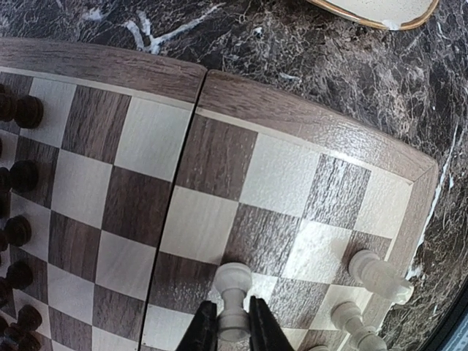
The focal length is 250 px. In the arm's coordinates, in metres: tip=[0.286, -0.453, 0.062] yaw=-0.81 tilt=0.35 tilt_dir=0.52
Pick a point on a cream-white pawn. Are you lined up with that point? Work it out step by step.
Cream-white pawn: at (232, 277)
Going straight down, the gripper lands at: (233, 309)
Error right in the image: about 0.001 m
Error up in the image: about 0.011 m
Image right, in the arm's axes = (cos(yaw), sin(yaw)) = (cos(-0.81), sin(-0.81)) = (0.689, -0.724)
Image up, in the arm's axes = (-sin(yaw), cos(yaw)) = (0.724, 0.689)
Move = error right * image right + error up * image up = 0.001 * (0.689, -0.724) + 0.011 * (0.724, 0.689) = (0.009, 0.007) m
New position = tip + move = (0.286, -0.453) + (0.009, 0.007) = (0.295, -0.446) m
Distance to move = sqrt(0.009^2 + 0.007^2) = 0.011 m
Lined up (within 0.02 m)? 0.011 < 0.02, so yes
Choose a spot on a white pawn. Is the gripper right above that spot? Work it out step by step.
White pawn: at (379, 277)
Going straight down, the gripper lands at: (233, 309)
Error right in the image: about 0.065 m
Error up in the image: about 0.007 m
Image right, in the arm's axes = (cos(yaw), sin(yaw)) = (cos(-0.81), sin(-0.81)) = (0.689, -0.724)
Image up, in the arm's axes = (-sin(yaw), cos(yaw)) = (0.724, 0.689)
Move = error right * image right + error up * image up = 0.065 * (0.689, -0.724) + 0.007 * (0.724, 0.689) = (0.050, -0.042) m
New position = tip + move = (0.286, -0.453) + (0.050, -0.042) = (0.336, -0.495) m
Distance to move = sqrt(0.050^2 + (-0.042)^2) = 0.065 m
Lined up (within 0.02 m)? 0.065 >= 0.02, so no
